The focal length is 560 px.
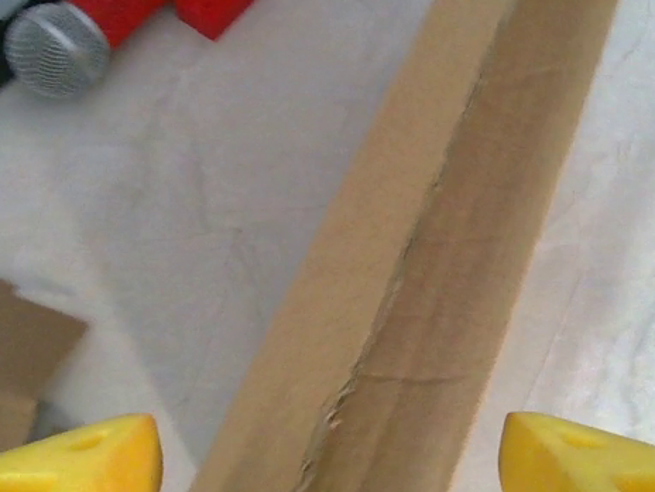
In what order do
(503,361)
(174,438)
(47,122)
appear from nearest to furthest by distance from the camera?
(174,438)
(503,361)
(47,122)

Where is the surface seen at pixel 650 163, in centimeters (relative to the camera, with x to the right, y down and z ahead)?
(20.8, -5.3, 35.4)

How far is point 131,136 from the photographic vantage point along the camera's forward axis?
0.332 meters

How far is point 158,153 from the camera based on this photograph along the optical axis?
331 millimetres

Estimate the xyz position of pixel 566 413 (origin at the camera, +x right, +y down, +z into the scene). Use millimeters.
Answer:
(131, 91, 304)

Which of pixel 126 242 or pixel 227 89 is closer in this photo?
pixel 126 242

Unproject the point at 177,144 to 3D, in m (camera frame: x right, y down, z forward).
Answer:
(-0.091, -0.061, 0.333)

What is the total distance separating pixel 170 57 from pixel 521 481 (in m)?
0.335

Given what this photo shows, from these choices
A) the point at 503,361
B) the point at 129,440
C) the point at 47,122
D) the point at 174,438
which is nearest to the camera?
the point at 129,440

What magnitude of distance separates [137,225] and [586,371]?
10.50 inches

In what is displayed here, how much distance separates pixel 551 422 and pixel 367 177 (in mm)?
83

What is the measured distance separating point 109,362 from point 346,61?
232mm

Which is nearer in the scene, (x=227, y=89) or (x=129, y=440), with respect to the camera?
(x=129, y=440)

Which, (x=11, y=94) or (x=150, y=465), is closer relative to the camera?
(x=150, y=465)

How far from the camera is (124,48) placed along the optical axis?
13.77 inches

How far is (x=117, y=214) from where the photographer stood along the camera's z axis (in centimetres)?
31.7

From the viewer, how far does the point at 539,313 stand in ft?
1.047

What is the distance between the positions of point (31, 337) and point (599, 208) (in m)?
0.333

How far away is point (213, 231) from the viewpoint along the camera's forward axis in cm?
31.9

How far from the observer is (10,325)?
0.940ft

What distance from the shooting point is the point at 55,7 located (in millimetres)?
301

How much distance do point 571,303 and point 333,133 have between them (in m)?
0.173

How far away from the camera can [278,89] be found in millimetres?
349
